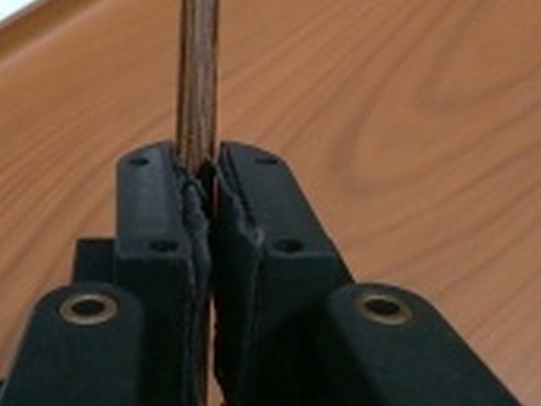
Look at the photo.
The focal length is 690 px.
What's the camera's distance to pixel (x=243, y=237)?
[A] 39.8 centimeters
[B] 8.5 centimeters
[C] 18.4 centimeters
B
What's the camera's distance to the tray @ (x=489, y=36)?
[A] 27.1 centimeters
[B] 121.9 centimeters
[C] 57.5 centimeters
A
What's the camera's distance to pixel (x=48, y=328)?
[A] 11.7 centimeters
[B] 2.1 centimeters
[C] 3.7 centimeters
[D] 6.6 centimeters
D
What's the camera's distance to pixel (x=445, y=136)?
[A] 15.2 centimeters
[B] 24.3 centimeters
B
What's the camera's distance to pixel (x=325, y=114)?
[A] 24.0 centimeters
[B] 38.1 centimeters
A
What's the camera's distance to pixel (x=457, y=14)?
[A] 27.5 centimeters
[B] 42.1 centimeters
[C] 18.0 centimeters
A
